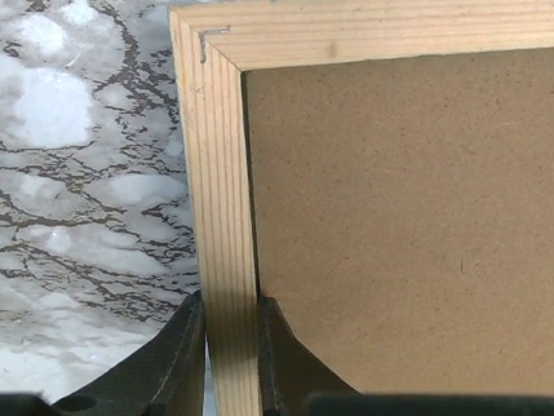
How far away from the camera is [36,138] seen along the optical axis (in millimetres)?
134

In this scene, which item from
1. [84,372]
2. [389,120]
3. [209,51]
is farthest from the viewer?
[84,372]

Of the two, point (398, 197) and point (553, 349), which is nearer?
point (398, 197)

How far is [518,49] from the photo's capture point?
5.34 inches

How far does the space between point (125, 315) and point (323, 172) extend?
76mm

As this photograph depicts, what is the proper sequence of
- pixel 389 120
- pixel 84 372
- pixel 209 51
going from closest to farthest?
pixel 209 51 < pixel 389 120 < pixel 84 372

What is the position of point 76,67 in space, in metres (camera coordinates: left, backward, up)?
(0.051, -0.130, 0.036)

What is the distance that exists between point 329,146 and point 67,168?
0.237 feet

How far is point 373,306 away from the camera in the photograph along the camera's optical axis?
0.158 meters

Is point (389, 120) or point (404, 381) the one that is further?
point (404, 381)

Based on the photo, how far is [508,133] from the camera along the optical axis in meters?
0.144

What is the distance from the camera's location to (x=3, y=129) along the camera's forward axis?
13.2cm

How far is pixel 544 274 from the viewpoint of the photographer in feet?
0.528

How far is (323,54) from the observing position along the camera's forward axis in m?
0.122

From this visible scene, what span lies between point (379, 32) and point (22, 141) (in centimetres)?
9.5

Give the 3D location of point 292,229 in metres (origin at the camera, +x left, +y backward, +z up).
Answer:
(-0.004, -0.147, -0.006)

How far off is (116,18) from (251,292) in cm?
7.9

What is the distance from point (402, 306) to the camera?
159mm

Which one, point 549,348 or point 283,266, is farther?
point 549,348

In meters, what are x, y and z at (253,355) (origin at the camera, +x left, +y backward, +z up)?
(0.007, -0.147, -0.044)

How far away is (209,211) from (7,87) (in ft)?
0.201

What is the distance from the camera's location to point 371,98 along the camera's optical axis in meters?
0.137

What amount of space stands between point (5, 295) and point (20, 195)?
0.033 m
